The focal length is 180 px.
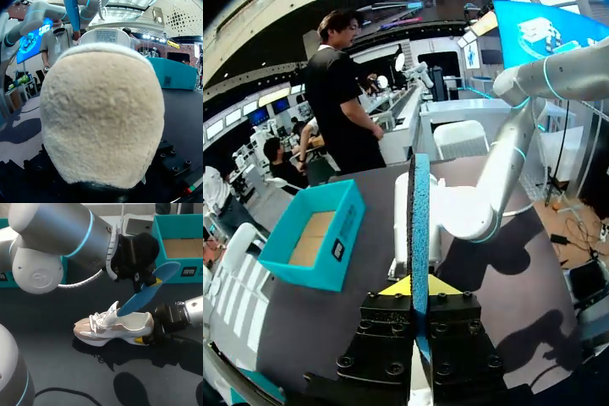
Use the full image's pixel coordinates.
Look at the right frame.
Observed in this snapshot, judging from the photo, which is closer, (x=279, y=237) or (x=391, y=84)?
(x=279, y=237)

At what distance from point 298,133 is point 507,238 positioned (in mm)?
5275

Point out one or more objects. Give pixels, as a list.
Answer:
- insole (420,212)

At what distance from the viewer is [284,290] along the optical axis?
0.486 metres

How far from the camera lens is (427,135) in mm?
1772

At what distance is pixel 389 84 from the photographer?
18.672ft

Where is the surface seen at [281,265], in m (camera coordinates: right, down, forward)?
(-0.364, 0.173, 0.401)

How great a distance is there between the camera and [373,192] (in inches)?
31.47

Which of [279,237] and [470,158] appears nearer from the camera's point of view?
[279,237]

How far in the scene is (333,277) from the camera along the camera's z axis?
1.445 feet

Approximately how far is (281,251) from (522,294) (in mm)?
804

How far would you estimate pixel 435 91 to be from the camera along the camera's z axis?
9.170ft

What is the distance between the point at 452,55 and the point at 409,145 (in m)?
5.587

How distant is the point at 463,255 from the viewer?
0.470m

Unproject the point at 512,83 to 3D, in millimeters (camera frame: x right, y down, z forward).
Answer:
(249, -297, 306)

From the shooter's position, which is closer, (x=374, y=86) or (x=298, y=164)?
(x=298, y=164)

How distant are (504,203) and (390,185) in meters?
0.544

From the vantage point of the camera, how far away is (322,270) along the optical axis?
40.4 cm
